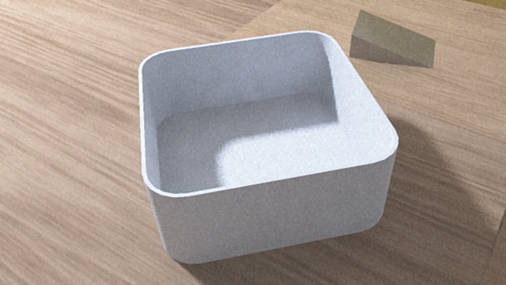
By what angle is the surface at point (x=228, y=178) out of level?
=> 0 degrees
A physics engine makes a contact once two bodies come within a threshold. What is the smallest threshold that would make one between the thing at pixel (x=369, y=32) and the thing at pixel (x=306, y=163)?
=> 9 cm
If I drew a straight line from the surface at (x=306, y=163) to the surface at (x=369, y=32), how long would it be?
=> 21 cm
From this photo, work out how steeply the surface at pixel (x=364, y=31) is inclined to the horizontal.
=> 18 degrees
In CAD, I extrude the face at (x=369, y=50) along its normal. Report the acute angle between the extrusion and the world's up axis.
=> 90 degrees
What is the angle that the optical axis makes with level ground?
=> 42 degrees
